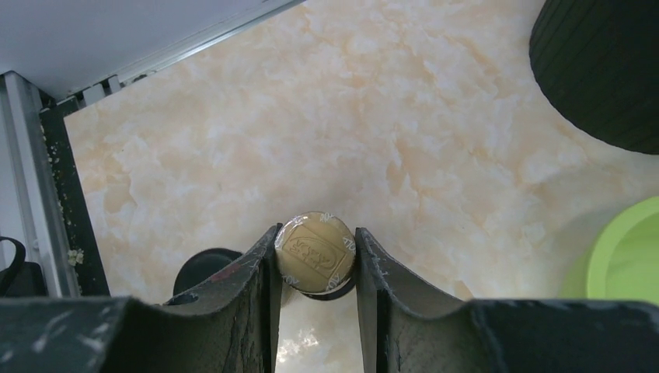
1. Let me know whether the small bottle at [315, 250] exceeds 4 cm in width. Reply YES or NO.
NO
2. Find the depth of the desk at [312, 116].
The z-distance from the camera to the desk at [312, 116] is 30.2 cm.
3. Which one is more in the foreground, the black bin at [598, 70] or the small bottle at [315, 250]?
Measured from the camera, the closer of the black bin at [598, 70] and the small bottle at [315, 250] is the small bottle.
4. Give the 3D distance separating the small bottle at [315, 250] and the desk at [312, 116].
The small bottle at [315, 250] and the desk at [312, 116] are 20.8 cm apart.
